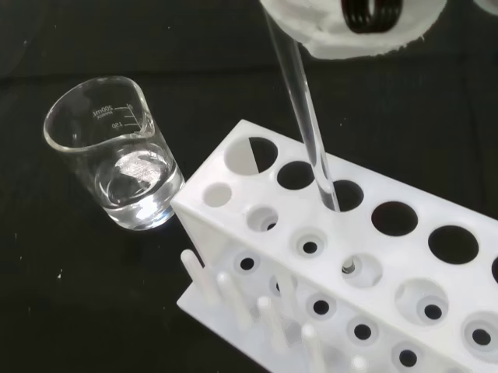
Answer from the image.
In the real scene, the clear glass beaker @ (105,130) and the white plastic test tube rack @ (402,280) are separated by 9.6 inches, point to point.
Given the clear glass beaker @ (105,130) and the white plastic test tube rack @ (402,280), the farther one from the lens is the clear glass beaker.
